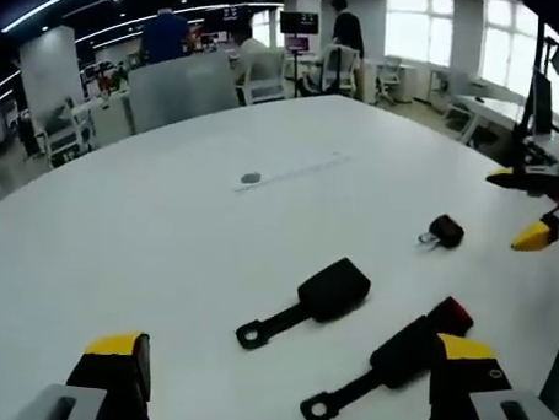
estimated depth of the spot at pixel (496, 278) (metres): 0.274
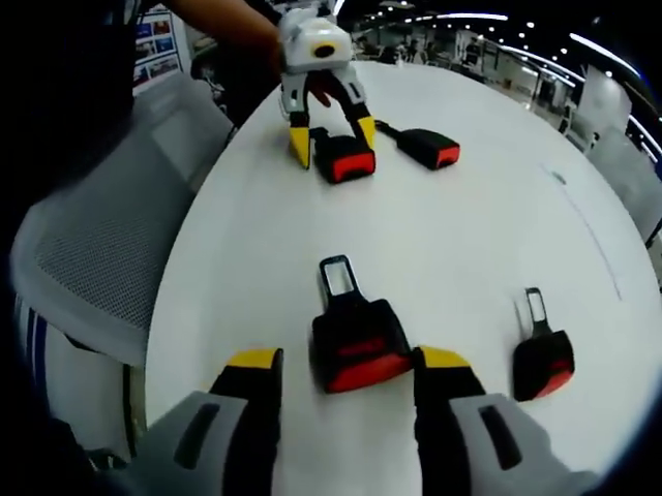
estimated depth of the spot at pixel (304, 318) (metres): 0.138
